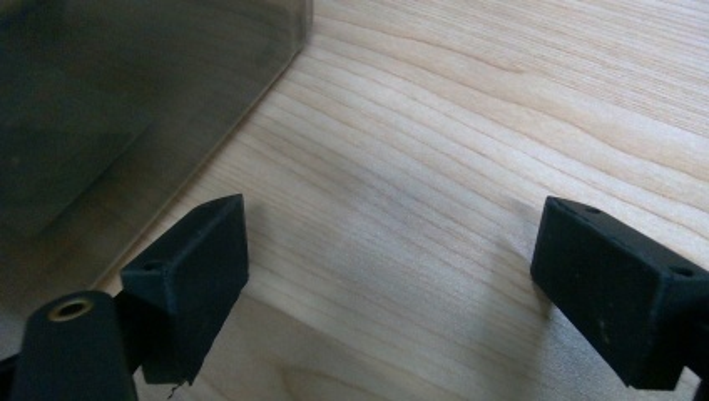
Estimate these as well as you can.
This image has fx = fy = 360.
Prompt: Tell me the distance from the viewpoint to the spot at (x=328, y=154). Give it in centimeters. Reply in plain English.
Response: The spot at (x=328, y=154) lies at roughly 11.9 centimeters from the camera.

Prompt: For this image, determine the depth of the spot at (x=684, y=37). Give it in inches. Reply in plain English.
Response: The spot at (x=684, y=37) has a depth from the camera of 5.7 inches.

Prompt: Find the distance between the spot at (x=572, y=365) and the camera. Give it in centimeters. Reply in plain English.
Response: The spot at (x=572, y=365) sits 9.0 centimeters from the camera.

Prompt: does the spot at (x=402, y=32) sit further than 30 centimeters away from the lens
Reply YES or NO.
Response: NO

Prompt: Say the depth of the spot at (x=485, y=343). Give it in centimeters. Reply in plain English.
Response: The distance between the lens and the spot at (x=485, y=343) is 9.2 centimeters.

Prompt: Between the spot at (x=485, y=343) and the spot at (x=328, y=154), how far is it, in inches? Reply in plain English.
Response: The spot at (x=485, y=343) lies at a distance from the spot at (x=328, y=154) of about 2.8 inches.

